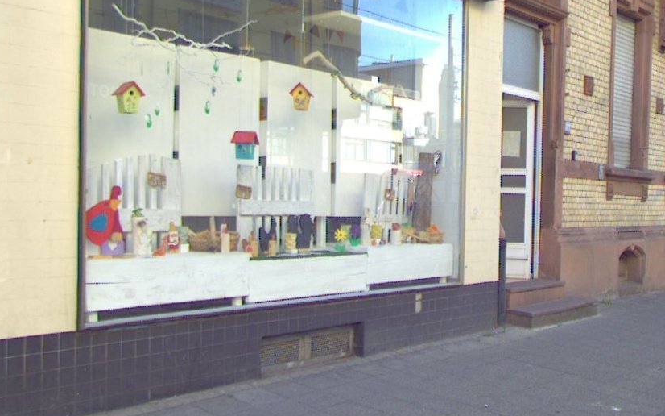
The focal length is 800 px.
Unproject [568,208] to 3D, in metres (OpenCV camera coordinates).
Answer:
(2.92, 0.01, 9.77)

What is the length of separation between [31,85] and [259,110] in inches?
95.1

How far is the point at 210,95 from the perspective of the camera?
631cm

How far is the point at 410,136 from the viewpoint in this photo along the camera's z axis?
828 centimetres

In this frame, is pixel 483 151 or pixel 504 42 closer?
pixel 483 151

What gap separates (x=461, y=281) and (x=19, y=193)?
14.4ft

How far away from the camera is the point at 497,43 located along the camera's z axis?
803 cm

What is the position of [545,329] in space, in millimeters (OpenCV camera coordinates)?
(2171, 1190, 8055)

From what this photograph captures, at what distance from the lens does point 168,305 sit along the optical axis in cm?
547

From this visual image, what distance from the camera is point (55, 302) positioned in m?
4.63

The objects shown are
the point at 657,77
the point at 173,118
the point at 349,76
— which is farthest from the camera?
the point at 657,77

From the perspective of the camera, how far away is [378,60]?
8724 mm

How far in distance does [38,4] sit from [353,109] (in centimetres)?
352

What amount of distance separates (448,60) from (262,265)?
3.09 m

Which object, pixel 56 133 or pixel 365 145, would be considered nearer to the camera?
pixel 56 133

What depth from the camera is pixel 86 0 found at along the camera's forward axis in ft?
15.3

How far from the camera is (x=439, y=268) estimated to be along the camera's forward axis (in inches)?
295

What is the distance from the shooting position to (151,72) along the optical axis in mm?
5894

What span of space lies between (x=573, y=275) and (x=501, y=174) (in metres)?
2.07

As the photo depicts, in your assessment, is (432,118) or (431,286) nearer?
(431,286)

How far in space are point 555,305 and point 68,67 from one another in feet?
19.2

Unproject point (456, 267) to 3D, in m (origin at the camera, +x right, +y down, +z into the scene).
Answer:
(1.20, 0.56, 7.71)

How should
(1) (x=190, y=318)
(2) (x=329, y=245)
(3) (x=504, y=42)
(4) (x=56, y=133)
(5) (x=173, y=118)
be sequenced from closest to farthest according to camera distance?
(4) (x=56, y=133)
(1) (x=190, y=318)
(5) (x=173, y=118)
(2) (x=329, y=245)
(3) (x=504, y=42)
